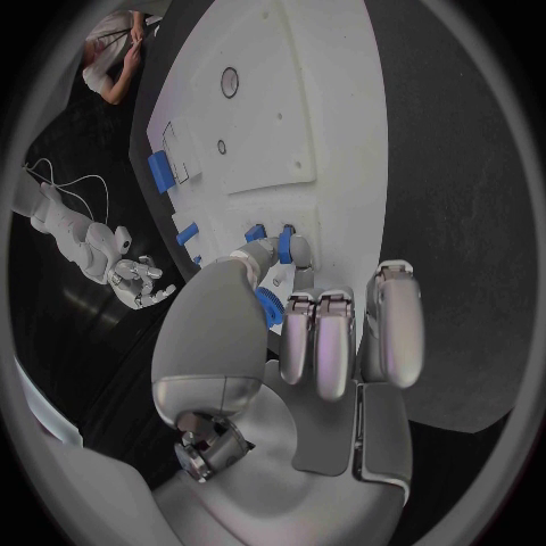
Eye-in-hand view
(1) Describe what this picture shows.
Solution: A wrist camera view of a grey robot hand pinching a small blue part over a white board with other blue pieces, with another robot hand and a person off to the left.
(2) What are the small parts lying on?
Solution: a white board
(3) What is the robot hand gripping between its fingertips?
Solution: a small blue part
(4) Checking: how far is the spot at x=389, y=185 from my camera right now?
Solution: 7.7cm.
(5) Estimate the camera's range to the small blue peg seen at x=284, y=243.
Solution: 12.8cm.
